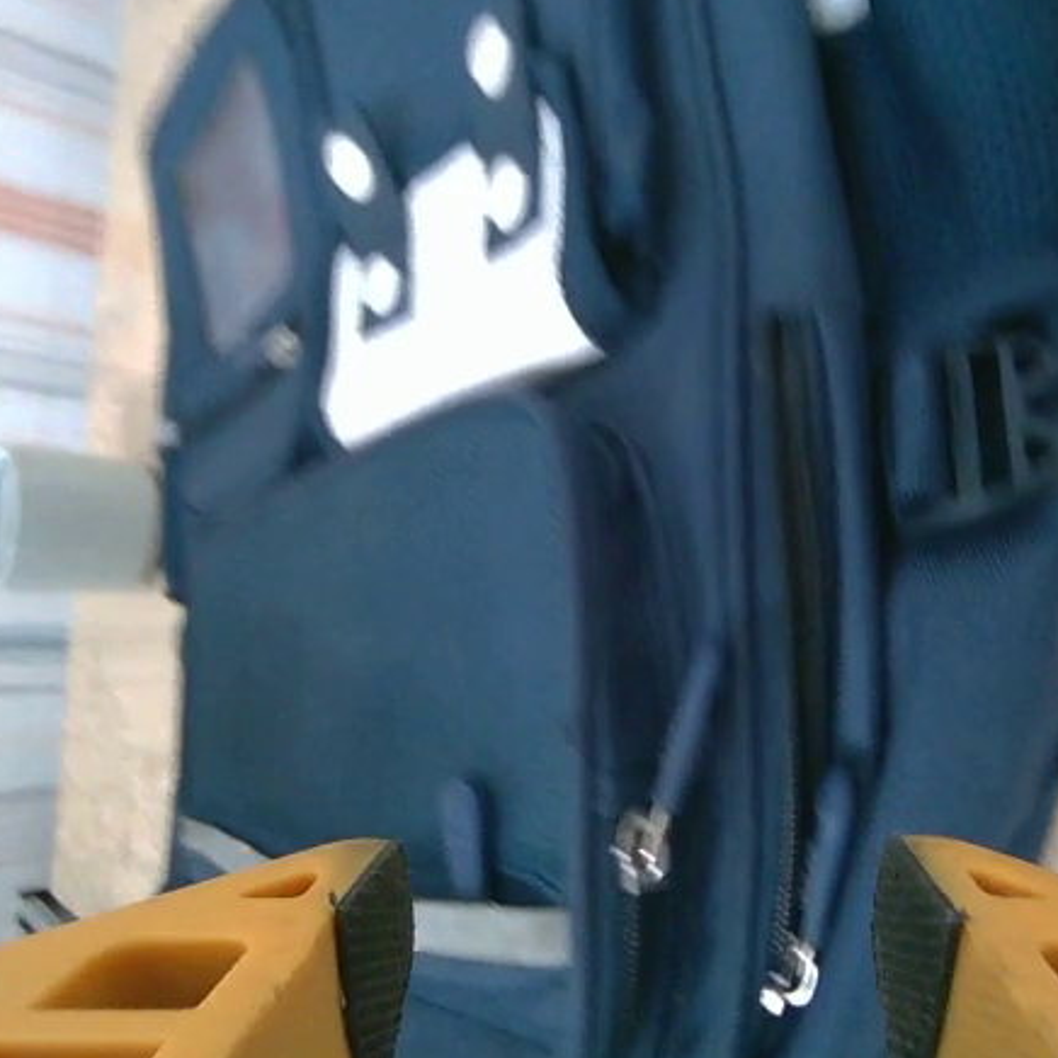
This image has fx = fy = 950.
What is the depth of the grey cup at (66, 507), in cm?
50.3
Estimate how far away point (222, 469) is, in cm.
33.3
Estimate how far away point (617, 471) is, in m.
0.179
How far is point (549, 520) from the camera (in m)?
0.176
